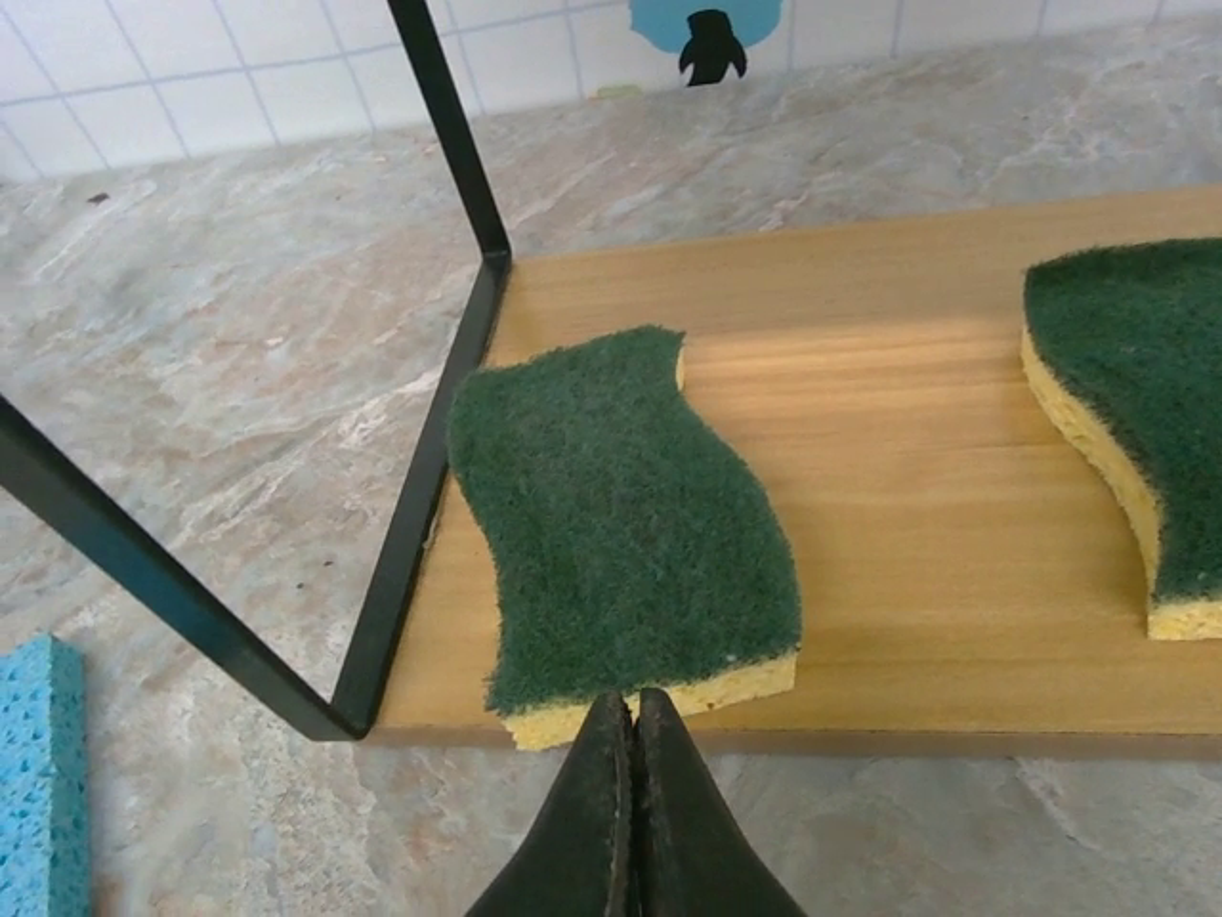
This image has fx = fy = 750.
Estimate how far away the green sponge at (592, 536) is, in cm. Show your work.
Actual size ≈ 6.4 cm
Edges: (495, 559), (767, 497)
Apparent size = √((767 - 495)² + (559 - 497)²) = 279 px
Distance = focal length · actual size / apparent size = 750 · 6.4 / 279 = 17.2 cm
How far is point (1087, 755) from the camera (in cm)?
15.3
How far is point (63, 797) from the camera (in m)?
0.18
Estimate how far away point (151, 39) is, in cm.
48.4
